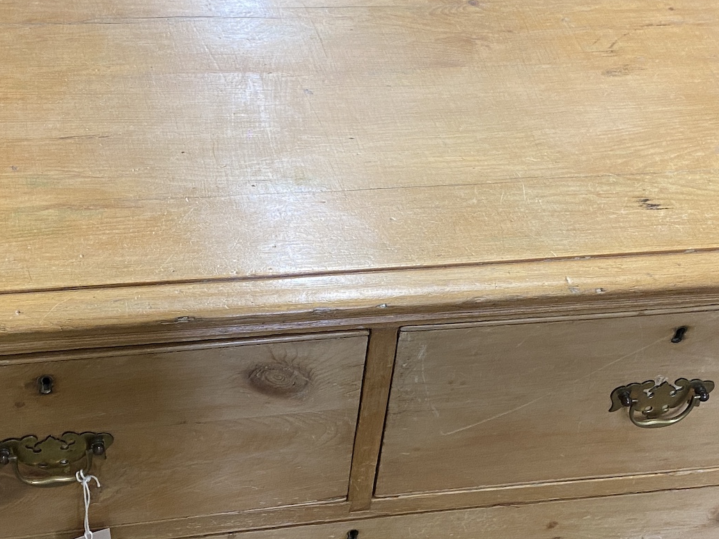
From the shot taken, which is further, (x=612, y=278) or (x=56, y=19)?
(x=56, y=19)

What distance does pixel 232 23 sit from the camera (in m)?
1.01

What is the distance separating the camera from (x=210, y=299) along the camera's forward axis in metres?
0.75

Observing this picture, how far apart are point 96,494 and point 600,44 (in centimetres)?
60

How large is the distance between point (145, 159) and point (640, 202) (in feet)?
1.25

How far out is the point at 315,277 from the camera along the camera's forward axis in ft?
2.55

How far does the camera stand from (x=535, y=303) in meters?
0.80

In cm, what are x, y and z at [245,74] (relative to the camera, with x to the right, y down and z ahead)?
(-10, -16, 95)

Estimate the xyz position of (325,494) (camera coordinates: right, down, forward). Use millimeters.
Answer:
(-28, 186, 925)

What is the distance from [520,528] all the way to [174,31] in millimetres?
542

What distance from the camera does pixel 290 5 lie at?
1038 millimetres

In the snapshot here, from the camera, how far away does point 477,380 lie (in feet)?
2.86

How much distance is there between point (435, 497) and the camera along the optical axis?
963mm

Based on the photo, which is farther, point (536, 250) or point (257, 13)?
point (257, 13)

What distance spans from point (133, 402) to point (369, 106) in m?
0.31

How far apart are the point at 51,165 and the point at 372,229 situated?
0.24m

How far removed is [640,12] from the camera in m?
1.08

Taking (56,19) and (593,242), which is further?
(56,19)

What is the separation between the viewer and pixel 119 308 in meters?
0.74

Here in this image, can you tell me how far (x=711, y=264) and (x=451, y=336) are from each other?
197mm

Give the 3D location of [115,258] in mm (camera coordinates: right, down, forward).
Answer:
(-167, -7, 766)
